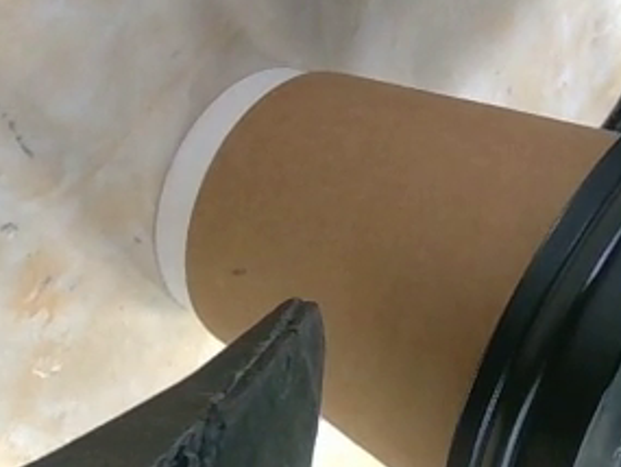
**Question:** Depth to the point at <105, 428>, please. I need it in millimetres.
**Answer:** 101mm.

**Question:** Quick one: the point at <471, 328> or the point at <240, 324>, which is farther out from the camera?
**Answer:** The point at <240, 324>.

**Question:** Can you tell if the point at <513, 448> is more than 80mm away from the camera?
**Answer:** Yes.

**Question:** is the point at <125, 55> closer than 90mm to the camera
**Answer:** No.

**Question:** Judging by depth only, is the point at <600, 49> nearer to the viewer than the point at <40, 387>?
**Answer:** No.

